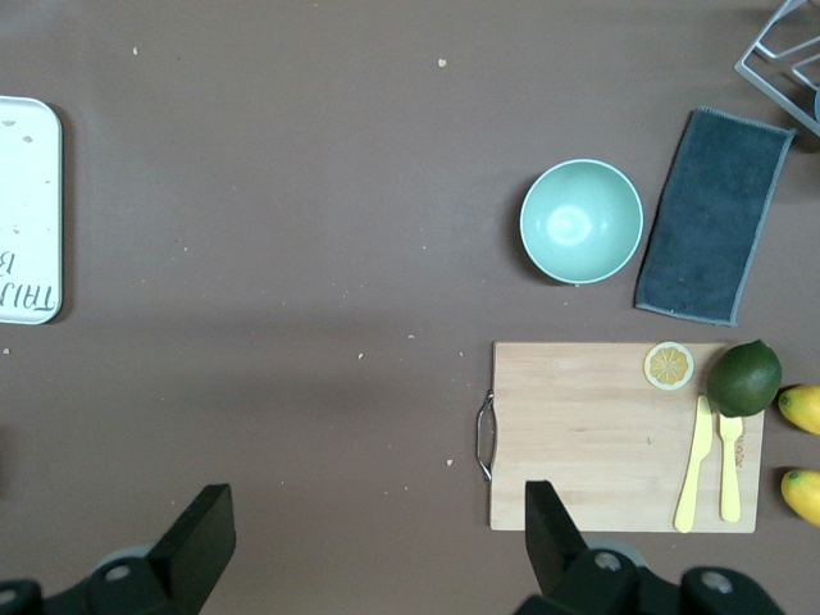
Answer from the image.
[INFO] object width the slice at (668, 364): 5.9 centimeters
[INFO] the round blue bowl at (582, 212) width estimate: 13.2 centimeters
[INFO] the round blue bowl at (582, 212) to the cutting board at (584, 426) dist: 25.6 centimeters
